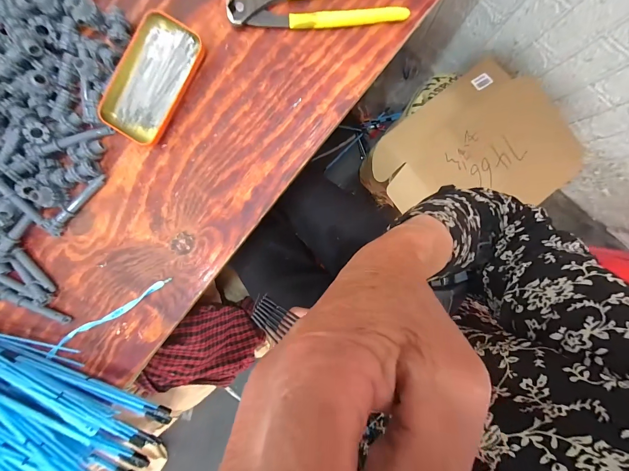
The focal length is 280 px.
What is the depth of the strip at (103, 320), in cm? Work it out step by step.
Opposite edges: (48, 353), (171, 278)
Real size: about 19.0 cm
Apparent size = sqrt((171 - 48)^2 + (353 - 278)^2) = 144 px
Distance = focal length * real size / apparent size = 280 * 19.0 / 144 = 36.9 cm
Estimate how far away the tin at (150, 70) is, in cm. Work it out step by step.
Opposite edges: (180, 21), (121, 134)
Real size: about 15.3 cm
Apparent size = sqrt((180 - 121)^2 + (134 - 21)^2) = 127 px
Distance = focal length * real size / apparent size = 280 * 15.3 / 127 = 33.7 cm
